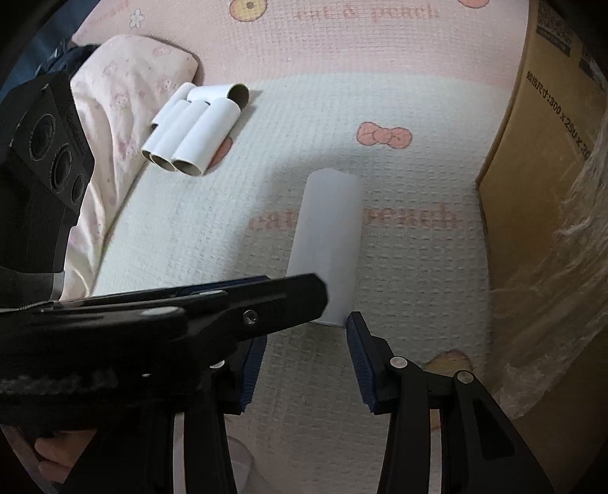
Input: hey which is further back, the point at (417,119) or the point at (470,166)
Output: The point at (417,119)
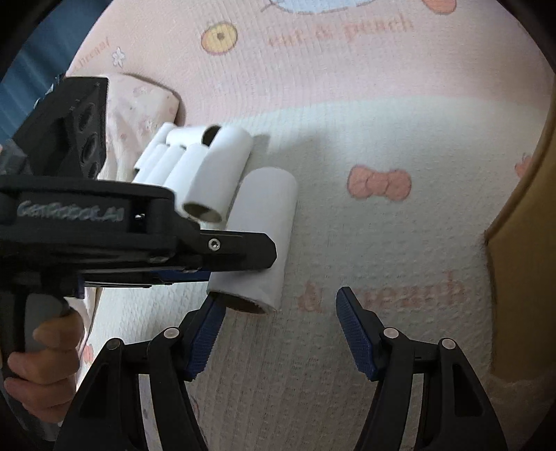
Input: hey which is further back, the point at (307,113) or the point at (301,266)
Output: The point at (307,113)
